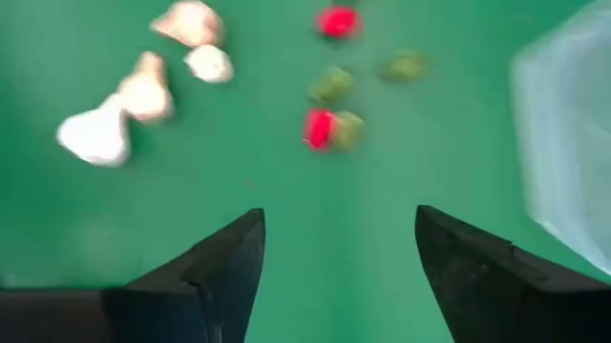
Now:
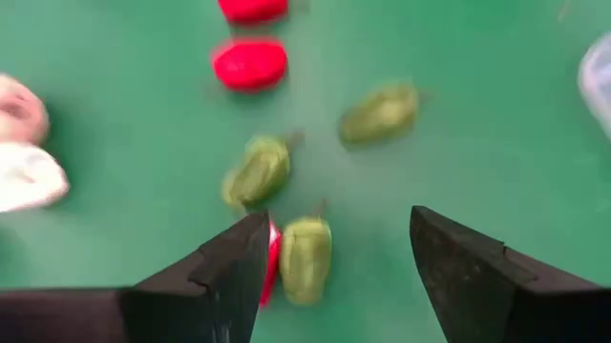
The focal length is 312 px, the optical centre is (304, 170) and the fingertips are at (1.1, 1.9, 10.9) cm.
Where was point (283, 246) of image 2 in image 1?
[335, 123]
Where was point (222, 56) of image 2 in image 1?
[322, 15]
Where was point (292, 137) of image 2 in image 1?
[350, 68]
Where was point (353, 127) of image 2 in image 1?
[384, 70]
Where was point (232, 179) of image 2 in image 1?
[317, 86]
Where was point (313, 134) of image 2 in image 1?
[363, 68]
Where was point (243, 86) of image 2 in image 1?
[331, 34]
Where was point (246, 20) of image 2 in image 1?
out of view
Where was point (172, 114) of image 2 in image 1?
[288, 42]
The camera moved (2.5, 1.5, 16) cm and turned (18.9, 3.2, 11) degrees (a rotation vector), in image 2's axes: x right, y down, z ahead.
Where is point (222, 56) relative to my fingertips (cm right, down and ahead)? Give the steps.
Match in image 1: (322, 15)
Lens distortion: small
Corrected for the turn = (322, 15) rotated by (-18.9, -3.2, -11) degrees = (286, 129)
Disparity in y = 129 − 56 = 73 px
Pixels from centre = 129 − 170 = -41 px
Depth = (focal length × move down − pixels from centre × move ahead) / disparity = (312 × 1.5 − (-41) × 16) / 73 = (468 − (-656)) / 73 = 1124 / 73 = 15.4 cm
Right of the camera = (x − centre x) × depth / focal length = (222 − 304) × 15.4 / 312 = -4.0 cm
Down from the camera = (y − centre y) × depth / focal length = (56 − 170) × 15.4 / 312 = -5.6 cm
Offset = (right, down, depth) − fingertips = (-4.0, -5.6, 15.4) − (1.1, 1.9, 10.9) = (-5.1, -7.5, 4.5) cm
Is that point where the fingertips would close? no
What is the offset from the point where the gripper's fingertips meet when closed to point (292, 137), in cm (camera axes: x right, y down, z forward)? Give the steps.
Match in image 1: (350, 68)
Lens distortion: small, but the shift is too small to rely on once the turn is undone
Depth by eye ≈ 16.5 cm
Right of the camera = (x − centre x) × depth / focal length = (292 − 304) × 16.5 / 312 = -0.6 cm
Down from the camera = (y − centre y) × depth / focal length = (137 − 170) × 16.5 / 312 = -1.7 cm
Offset = (right, down, depth) − fingertips = (-0.6, -1.7, 16.5) − (1.1, 1.9, 10.9) = (-1.7, -3.6, 5.6) cm
Is that point where the fingertips would close? no
